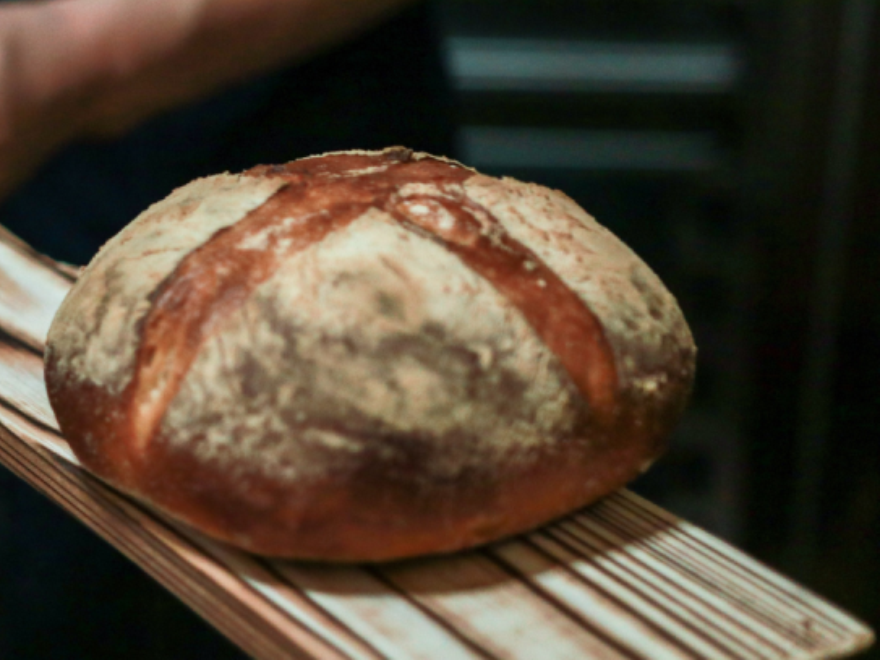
Along the viewing direction, how far away is the round bread loaf? Tell me briefly.
Answer: The depth of the round bread loaf is 573 millimeters.
What is the direct line distance between the spot at <346, 234> and the round bread loaf at <367, 359>? Answer in a sentence.
Answer: From the spot at <346, 234> to the round bread loaf at <367, 359> it is 54 millimeters.
How far is the spot at <470, 349> to the spot at <619, 544>? Answer in a sentence.
Answer: In the real scene, the spot at <470, 349> and the spot at <619, 544> are separated by 94 millimeters, point to point.
What's the depth of the spot at <470, 349> in this frame? Answer in a sentence.
Answer: The spot at <470, 349> appears at a camera distance of 581 millimeters.
From where this photo was taken, how far away is the spot at <619, 544>? Answer in a sentence.
Answer: From the viewpoint of this photo, the spot at <619, 544> is 600 millimeters away.
